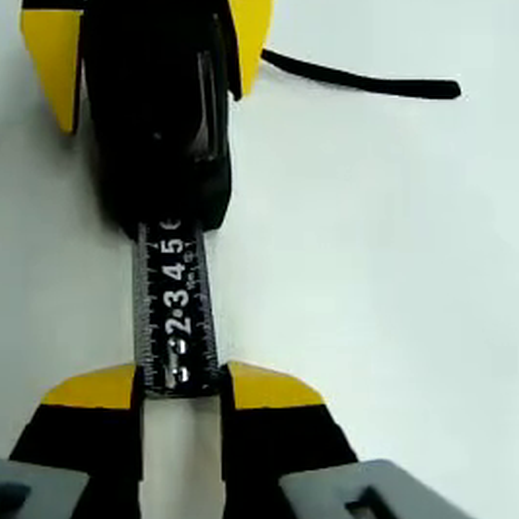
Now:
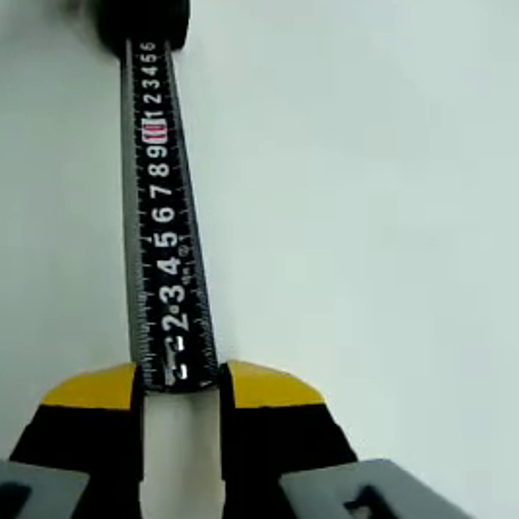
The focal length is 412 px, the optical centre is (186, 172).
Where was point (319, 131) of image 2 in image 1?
[392, 363]
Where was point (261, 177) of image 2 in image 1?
hidden
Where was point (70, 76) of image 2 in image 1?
[61, 264]
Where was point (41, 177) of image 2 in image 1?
hidden
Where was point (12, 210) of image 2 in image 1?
hidden
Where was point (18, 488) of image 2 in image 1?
on the gripper
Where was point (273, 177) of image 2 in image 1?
hidden
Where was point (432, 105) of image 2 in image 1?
out of view
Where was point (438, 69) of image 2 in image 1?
out of view
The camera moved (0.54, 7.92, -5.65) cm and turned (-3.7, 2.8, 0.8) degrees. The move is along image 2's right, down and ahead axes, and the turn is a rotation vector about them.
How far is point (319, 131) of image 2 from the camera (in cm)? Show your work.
In image 1: (392, 363)
Lens distortion: too large to triangulate
Estimated depth ≈ 18.8 cm
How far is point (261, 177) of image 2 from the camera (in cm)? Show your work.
In image 1: hidden, so can't triangulate
Estimated depth ≈ 17.3 cm
